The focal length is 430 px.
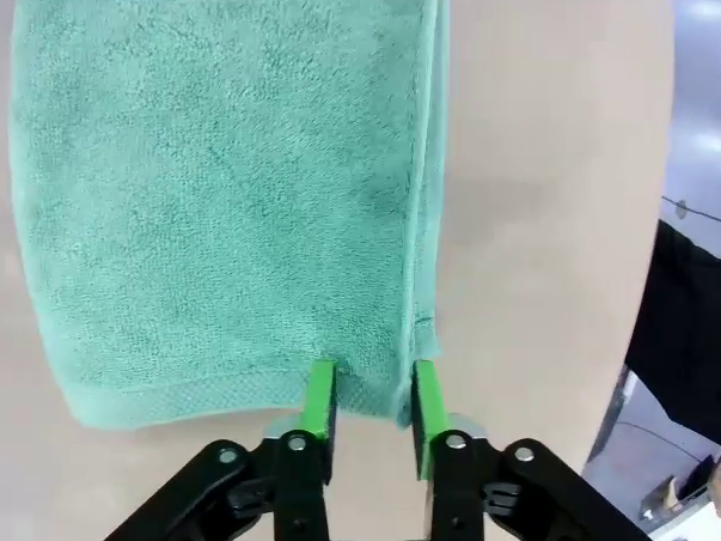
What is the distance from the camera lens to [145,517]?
7.6 cm

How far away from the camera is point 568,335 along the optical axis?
22.1cm

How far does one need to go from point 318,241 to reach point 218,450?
0.087m

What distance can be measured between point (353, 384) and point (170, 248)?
0.291ft

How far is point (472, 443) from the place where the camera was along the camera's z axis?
104 mm

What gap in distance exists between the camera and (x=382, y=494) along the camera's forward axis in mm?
227

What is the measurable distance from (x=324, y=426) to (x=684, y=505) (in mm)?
687

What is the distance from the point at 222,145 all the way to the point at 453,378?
15.2 centimetres

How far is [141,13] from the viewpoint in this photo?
0.389 feet

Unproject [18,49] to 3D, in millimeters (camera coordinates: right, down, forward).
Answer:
(-128, -84, 110)

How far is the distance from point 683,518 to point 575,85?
64.4 centimetres

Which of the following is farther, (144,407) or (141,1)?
(144,407)

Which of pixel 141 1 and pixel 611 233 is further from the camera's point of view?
pixel 611 233

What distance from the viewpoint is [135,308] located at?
0.151m

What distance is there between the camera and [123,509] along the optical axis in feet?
0.633

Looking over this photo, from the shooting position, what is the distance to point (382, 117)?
0.152 metres

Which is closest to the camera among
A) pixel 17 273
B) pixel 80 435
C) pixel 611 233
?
pixel 17 273

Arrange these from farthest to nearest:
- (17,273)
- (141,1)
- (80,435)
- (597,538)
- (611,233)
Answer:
(611,233) > (80,435) > (17,273) > (141,1) > (597,538)

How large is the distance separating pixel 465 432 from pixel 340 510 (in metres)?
0.154

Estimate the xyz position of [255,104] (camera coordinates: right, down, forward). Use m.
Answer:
(-0.037, -0.059, 0.144)

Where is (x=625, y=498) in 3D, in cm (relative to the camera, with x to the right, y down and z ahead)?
(158.7, 134.5, 198.4)

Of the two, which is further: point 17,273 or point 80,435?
point 80,435

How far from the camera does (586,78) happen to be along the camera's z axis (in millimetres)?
175
